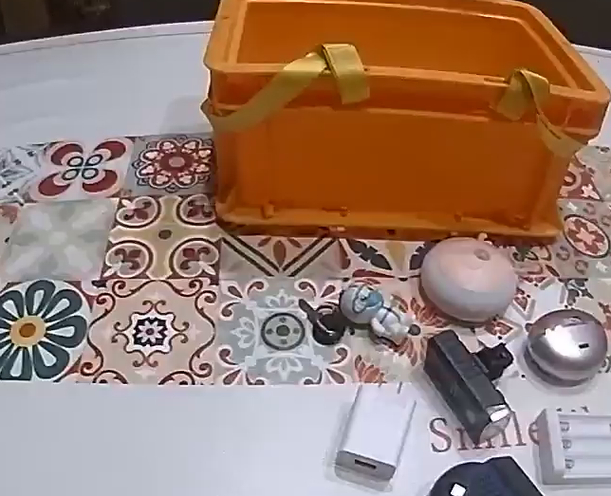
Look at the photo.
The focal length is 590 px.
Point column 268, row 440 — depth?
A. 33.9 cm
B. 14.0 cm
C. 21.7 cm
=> A
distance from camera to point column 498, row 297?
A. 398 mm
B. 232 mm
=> A
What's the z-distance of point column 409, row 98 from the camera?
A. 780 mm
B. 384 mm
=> B
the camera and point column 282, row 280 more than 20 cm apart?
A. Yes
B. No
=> A
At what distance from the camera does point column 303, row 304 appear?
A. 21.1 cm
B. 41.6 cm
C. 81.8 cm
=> B
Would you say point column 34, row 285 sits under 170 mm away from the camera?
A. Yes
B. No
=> B
